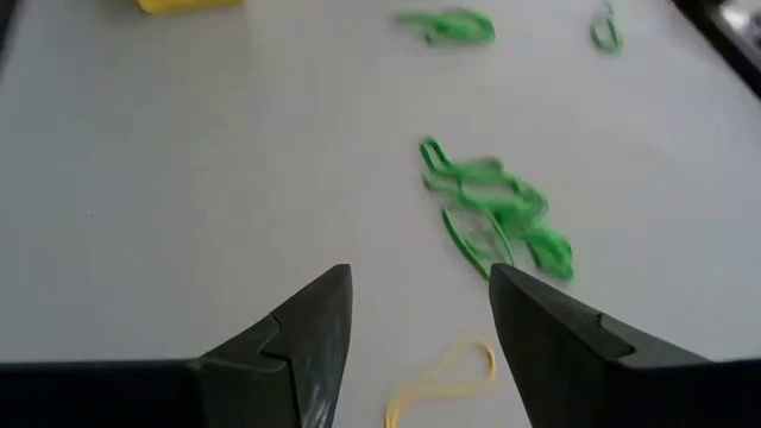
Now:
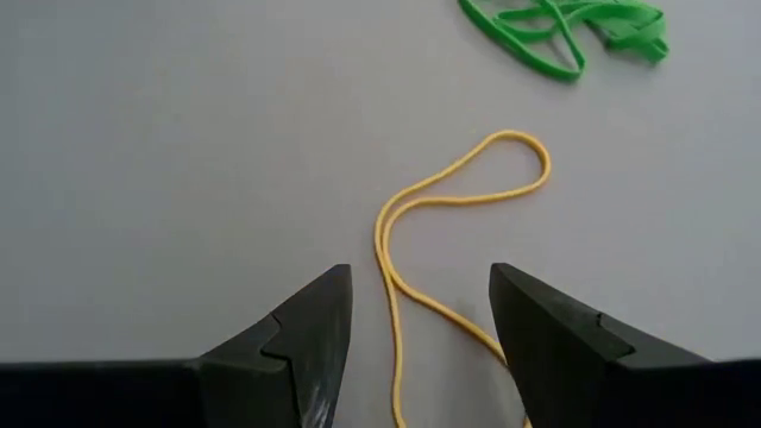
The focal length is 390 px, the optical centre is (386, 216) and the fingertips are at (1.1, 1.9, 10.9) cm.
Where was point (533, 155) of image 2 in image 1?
[485, 357]
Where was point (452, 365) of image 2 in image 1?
out of view
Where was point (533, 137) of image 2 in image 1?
[486, 342]
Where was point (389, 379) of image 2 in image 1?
out of view
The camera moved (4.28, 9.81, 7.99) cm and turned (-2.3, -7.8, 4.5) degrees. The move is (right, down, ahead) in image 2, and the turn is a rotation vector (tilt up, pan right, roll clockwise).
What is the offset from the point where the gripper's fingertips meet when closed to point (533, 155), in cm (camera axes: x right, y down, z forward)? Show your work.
Same point in image 1: (485, 357)
Lens distortion: small
Corrected for the turn = (485, 357) rotated by (2.3, 7.8, -4.5) degrees = (553, 335)
Parallax in y = 335 − 155 = 180 px
Pixels from centre = 335 − 216 = 119 px
Depth = (focal length × move down − pixels from centre × move ahead) / parallax = (390 × 9.81 − 119 × 7.99) / 180 = (3825.9 − 950.81) / 180 = 2875.09 / 180 = 16.0 cm
Right of the camera = (x − centre x) × depth / focal length = (533 − 386) × 16.0 / 390 = 6.0 cm
Down from the camera = (y − centre y) × depth / focal length = (155 − 216) × 16.0 / 390 = -2.5 cm
Offset = (right, down, depth) − fingertips = (6.0, -2.5, 16.0) − (1.1, 1.9, 10.9) = (4.9, -4.4, 5.1) cm
Would closing now pinch that exact spot? no
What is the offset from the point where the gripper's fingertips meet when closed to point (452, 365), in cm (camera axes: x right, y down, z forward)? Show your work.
Same point in image 1: out of view, so can't triangulate
Depth ≈ 12.0 cm
Right of the camera = (x − centre x) × depth / focal length = (452 − 386) × 12.0 / 390 = 2.0 cm
Down from the camera = (y − centre y) × depth / focal length = (365 − 216) × 12.0 / 390 = 4.6 cm
Offset = (right, down, depth) − fingertips = (2.0, 4.6, 12.0) − (1.1, 1.9, 10.9) = (0.9, 2.7, 1.1) cm
Would closing now pinch that exact spot? no
